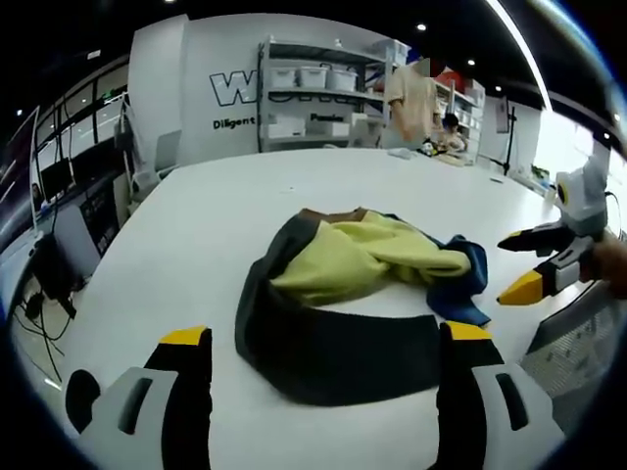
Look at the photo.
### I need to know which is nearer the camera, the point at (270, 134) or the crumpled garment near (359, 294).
the crumpled garment near (359, 294)

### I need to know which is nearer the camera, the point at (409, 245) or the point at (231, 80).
the point at (409, 245)

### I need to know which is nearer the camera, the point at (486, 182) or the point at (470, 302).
the point at (470, 302)

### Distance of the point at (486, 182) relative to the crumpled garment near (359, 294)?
111.3 cm

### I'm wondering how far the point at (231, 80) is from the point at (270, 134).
102.3 cm

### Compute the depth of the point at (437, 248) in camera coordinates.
27.3 cm

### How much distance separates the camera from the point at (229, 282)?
25.0 cm

